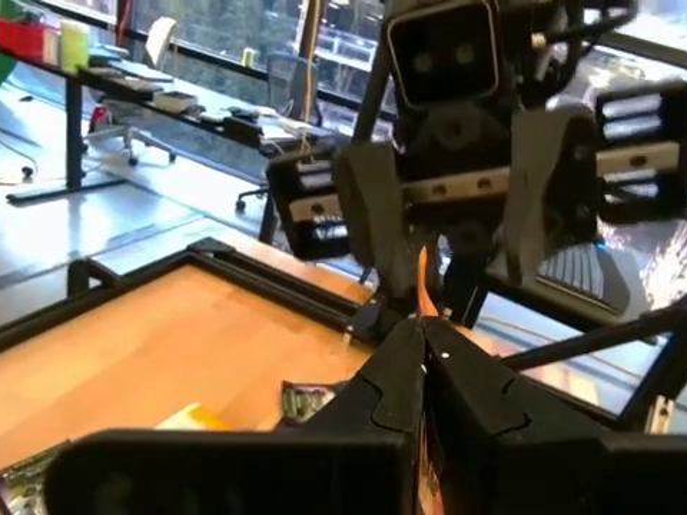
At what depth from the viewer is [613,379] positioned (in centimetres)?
244.6

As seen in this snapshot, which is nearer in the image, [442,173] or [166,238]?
[442,173]

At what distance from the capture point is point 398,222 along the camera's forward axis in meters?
0.180

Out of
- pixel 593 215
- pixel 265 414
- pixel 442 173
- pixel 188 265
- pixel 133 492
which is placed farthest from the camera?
pixel 188 265

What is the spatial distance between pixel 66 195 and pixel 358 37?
229.7 cm

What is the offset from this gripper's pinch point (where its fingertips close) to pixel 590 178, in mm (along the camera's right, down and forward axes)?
(82, -51, 69)

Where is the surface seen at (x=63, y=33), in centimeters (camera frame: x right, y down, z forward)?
(-140.3, -112.6, 238.4)

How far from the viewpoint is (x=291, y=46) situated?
386.8cm

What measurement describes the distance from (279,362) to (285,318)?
11.5cm

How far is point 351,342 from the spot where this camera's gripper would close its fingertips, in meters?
0.631

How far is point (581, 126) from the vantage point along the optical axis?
0.172 meters

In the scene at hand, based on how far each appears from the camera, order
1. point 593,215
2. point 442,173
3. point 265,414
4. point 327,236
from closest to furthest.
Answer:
1. point 593,215
2. point 442,173
3. point 327,236
4. point 265,414

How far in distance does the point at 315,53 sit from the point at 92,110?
2.036 metres

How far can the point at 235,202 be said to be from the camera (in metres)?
3.843

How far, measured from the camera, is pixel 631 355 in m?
2.762

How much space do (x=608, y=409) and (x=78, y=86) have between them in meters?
3.250

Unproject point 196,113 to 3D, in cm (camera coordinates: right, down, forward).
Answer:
(-69.2, -68.1, 222.7)

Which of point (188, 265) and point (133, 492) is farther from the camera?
point (188, 265)

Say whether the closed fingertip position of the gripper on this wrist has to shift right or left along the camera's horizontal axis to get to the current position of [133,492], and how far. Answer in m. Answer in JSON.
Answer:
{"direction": "left", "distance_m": 0.032}

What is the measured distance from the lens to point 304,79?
342.3cm

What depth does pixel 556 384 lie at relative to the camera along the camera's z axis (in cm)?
73.9

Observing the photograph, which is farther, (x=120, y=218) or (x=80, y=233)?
(x=120, y=218)

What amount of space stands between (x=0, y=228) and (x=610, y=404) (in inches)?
118.32

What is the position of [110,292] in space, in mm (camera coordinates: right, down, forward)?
(-329, 50, 670)

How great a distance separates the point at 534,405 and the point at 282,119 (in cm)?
266.0

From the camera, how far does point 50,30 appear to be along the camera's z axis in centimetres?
242.3

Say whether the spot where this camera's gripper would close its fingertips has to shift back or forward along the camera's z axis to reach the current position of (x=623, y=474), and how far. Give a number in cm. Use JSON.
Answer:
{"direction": "back", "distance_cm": 7.5}
